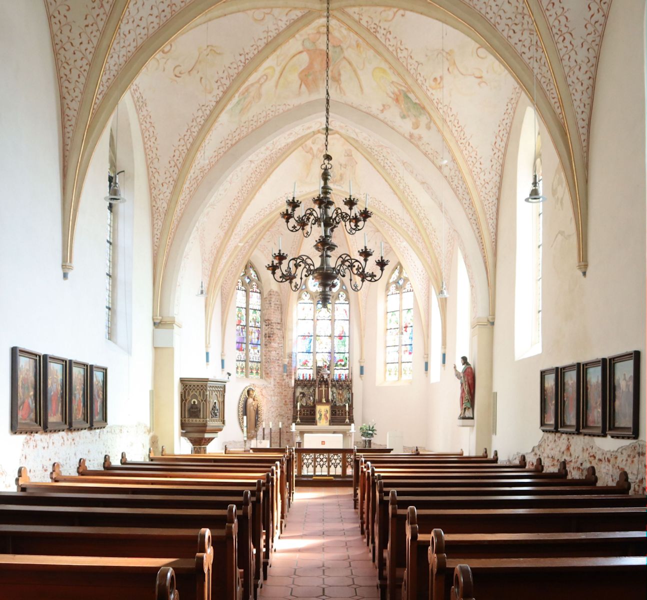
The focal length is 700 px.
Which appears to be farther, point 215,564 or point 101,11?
point 101,11

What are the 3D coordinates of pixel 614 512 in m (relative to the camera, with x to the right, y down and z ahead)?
(2.25, 1.65, 5.39)

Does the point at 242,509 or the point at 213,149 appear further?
the point at 213,149

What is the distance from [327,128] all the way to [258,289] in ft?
48.6

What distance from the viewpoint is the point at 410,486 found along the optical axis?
25.4 feet

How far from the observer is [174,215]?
1423 centimetres

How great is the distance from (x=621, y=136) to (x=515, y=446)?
6.21 metres

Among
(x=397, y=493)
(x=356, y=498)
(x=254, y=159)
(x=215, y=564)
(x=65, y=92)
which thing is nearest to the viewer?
(x=215, y=564)

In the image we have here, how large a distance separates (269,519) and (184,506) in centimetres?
194

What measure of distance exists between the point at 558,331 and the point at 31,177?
25.0ft

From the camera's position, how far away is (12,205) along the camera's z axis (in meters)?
7.83

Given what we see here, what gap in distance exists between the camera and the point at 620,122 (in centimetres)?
833

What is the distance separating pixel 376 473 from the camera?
27.1 ft

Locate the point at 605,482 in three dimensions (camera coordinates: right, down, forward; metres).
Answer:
(3.38, 2.19, 8.34)

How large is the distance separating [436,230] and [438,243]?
17.1 inches

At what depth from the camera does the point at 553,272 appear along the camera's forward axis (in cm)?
1088

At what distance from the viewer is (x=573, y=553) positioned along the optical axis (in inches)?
180

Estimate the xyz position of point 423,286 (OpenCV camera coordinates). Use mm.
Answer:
(3180, -436, 22094)

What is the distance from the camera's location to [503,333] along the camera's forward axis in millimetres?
13703

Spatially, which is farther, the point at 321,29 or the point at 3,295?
the point at 321,29

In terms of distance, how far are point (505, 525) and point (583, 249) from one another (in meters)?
4.97

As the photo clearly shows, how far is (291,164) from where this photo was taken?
1856 centimetres

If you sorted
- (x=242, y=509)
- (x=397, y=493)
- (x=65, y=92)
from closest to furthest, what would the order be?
(x=242, y=509), (x=397, y=493), (x=65, y=92)
